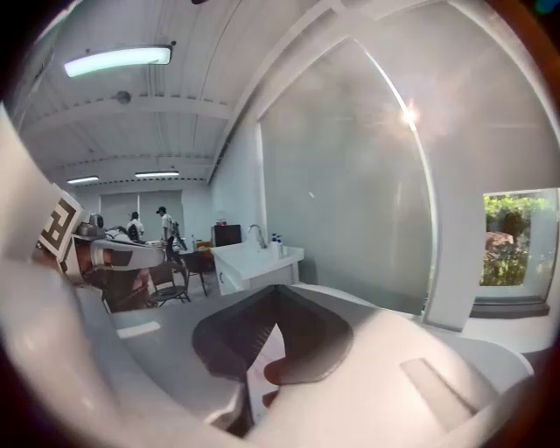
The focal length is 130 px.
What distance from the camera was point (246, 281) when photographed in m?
0.723

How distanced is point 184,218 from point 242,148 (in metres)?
3.878

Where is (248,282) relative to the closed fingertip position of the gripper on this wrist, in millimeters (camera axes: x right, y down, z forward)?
(-176, 299, 624)

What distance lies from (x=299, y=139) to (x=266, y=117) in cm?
83.4

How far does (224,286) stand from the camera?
1194 millimetres

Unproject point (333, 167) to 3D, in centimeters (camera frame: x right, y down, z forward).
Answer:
(38.8, -39.1, 85.3)

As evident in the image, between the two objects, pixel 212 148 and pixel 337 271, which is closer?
pixel 337 271

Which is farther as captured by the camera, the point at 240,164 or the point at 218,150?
the point at 218,150

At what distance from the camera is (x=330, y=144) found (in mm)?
846

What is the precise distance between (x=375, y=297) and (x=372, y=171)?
783mm

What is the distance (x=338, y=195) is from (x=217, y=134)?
2627mm

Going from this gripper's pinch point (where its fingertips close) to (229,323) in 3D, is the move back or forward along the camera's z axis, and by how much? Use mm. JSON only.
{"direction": "back", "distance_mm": 51}

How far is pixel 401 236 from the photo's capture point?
0.553 m

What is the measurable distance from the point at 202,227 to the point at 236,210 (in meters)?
3.284

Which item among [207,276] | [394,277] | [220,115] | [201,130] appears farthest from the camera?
[207,276]

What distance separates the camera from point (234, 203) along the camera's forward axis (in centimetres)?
210.2

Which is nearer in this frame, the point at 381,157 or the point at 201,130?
the point at 381,157

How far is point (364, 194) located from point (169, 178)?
5.498 m

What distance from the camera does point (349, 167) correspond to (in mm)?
761

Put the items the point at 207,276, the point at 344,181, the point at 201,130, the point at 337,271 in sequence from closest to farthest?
1. the point at 344,181
2. the point at 337,271
3. the point at 201,130
4. the point at 207,276

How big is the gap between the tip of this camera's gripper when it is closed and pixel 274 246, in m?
0.807

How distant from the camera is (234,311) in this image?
6.2 cm

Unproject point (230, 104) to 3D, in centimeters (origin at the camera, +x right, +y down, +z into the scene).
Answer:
(-72.2, -176.5, 150.6)

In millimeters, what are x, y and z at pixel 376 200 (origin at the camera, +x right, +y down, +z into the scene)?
(562, -126, 651)

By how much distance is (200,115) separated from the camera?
5.238 ft

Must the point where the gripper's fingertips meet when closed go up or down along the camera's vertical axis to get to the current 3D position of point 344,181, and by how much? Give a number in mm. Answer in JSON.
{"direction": "up", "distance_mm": 327}

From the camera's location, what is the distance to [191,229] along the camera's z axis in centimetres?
429.4
